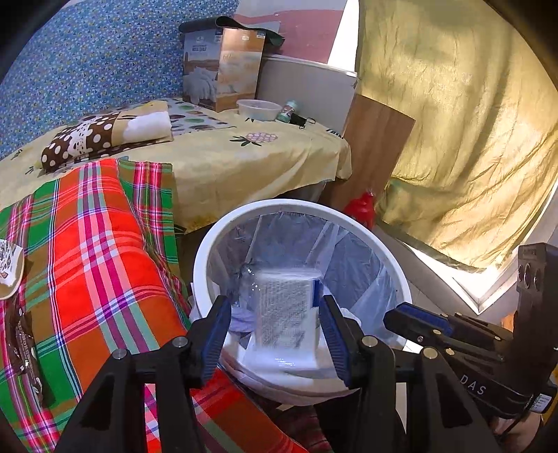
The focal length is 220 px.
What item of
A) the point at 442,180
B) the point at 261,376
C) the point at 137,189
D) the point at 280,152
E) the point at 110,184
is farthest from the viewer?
the point at 442,180

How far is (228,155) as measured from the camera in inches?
21.81

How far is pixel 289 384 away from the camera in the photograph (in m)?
0.13

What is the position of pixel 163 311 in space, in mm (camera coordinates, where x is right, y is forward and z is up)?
(-91, 151, -54)

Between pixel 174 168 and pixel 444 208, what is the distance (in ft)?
3.52

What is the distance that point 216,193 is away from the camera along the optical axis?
562 mm

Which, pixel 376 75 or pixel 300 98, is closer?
pixel 376 75

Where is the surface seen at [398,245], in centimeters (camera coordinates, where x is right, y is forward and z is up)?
(62.0, 97.3, 0.1)

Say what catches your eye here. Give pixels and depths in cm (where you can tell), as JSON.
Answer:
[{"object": "white trash bin", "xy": [390, 264], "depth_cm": 25.2}, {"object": "yellow bedsheet", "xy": [243, 160], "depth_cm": 57.3}, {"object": "dark brown wrapper", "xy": [23, 343]}, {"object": "red-and-green plaid blanket", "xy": [97, 251], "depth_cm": 15.9}, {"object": "yellow curtain", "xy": [453, 122]}, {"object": "crumpled paper cup", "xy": [8, 268]}]

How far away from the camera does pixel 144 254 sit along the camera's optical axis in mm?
190

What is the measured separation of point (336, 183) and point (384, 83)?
0.59 metres

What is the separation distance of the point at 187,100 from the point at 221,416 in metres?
1.48

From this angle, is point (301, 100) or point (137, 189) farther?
point (301, 100)

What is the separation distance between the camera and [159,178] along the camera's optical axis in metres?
0.40

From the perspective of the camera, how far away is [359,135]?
0.84 metres

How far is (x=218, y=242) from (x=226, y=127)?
2.335 ft

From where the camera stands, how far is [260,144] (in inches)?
25.73

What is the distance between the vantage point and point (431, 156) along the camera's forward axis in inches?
28.18
